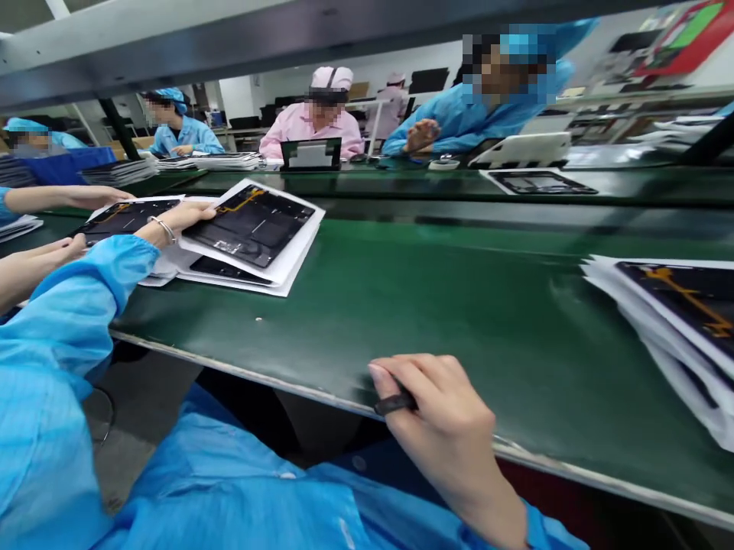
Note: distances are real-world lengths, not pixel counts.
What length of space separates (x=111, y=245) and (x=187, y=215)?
12.4 centimetres

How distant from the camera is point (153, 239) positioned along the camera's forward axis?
24.1 centimetres

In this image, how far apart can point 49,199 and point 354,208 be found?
1494 millimetres

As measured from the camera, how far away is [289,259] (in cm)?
37.3

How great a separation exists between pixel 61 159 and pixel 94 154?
0.625ft

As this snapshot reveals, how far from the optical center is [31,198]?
26.8 centimetres

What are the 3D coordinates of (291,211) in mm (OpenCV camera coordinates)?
(-137, -164, 455)

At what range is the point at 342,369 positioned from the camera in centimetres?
28.0

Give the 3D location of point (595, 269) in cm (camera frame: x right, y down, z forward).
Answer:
(29.0, -1.3, 49.7)

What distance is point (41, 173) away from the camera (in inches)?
22.42

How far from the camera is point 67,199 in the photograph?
315 millimetres

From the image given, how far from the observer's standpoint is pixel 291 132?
3.890 ft

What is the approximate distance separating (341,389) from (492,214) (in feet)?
4.663

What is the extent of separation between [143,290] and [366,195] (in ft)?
3.461

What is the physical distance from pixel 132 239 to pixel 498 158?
113.7 cm

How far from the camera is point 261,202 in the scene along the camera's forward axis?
0.431m

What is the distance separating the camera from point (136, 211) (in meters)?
0.367

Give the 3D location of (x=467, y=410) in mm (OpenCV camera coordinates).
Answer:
(61, 122, 211)
